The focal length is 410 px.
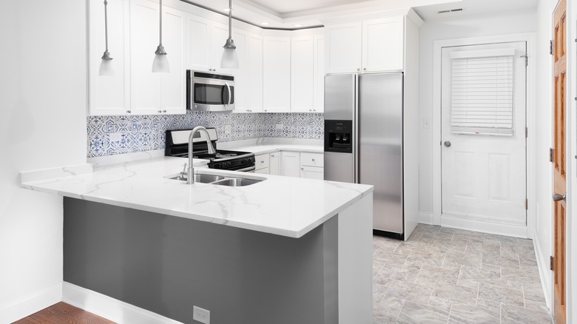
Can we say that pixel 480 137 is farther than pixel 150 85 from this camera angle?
Yes

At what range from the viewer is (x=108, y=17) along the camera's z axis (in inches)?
127

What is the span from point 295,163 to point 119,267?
2840 millimetres

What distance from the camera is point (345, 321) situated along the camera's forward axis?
222cm

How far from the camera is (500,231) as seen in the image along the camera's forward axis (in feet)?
15.2

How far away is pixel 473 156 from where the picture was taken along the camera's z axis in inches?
187

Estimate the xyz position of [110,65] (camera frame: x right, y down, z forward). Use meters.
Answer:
(-1.31, -0.71, 3.06)

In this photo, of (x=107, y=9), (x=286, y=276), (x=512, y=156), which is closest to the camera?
(x=286, y=276)

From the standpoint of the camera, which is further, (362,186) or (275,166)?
(275,166)

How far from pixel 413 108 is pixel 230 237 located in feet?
10.5

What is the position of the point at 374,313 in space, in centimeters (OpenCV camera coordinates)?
(59, 103, 283)

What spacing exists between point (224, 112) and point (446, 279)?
9.56 feet

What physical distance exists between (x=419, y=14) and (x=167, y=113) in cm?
293

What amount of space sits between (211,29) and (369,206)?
280 centimetres

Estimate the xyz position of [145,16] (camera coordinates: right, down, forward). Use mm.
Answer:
(-1236, -1255, 3580)

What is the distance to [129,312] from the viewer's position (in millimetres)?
2635

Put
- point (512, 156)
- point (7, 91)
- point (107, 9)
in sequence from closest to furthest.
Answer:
point (7, 91) → point (107, 9) → point (512, 156)

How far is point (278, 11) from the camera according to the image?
16.4 ft

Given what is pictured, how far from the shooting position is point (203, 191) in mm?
2418

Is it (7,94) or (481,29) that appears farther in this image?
(481,29)

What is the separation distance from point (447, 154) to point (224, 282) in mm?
3507

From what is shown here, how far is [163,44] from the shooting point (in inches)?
149

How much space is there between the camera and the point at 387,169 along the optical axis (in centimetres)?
440
